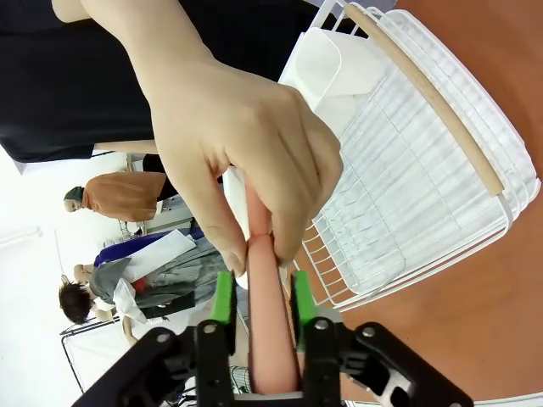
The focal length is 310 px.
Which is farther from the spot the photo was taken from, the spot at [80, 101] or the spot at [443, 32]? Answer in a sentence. It would be the spot at [80, 101].
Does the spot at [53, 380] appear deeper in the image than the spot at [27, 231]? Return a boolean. False
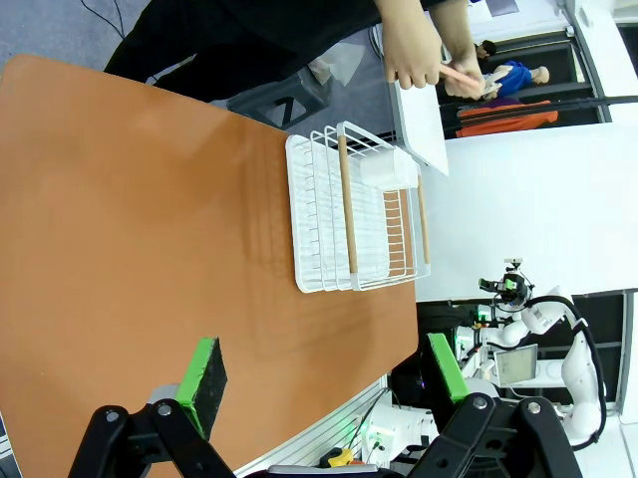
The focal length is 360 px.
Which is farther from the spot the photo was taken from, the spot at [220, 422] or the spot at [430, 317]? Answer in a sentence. It would be the spot at [430, 317].
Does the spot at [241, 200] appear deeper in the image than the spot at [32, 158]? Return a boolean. True
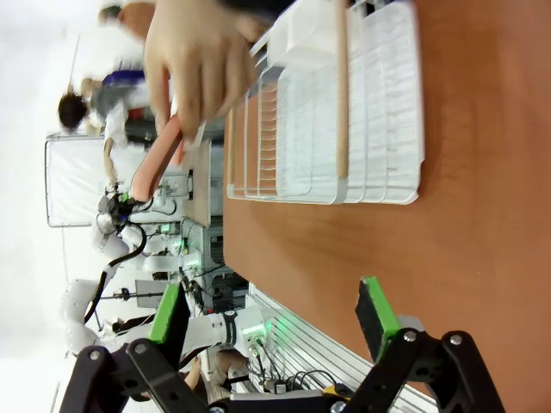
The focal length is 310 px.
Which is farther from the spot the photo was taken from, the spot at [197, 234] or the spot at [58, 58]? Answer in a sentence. It would be the spot at [58, 58].
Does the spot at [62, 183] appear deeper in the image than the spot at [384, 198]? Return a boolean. True
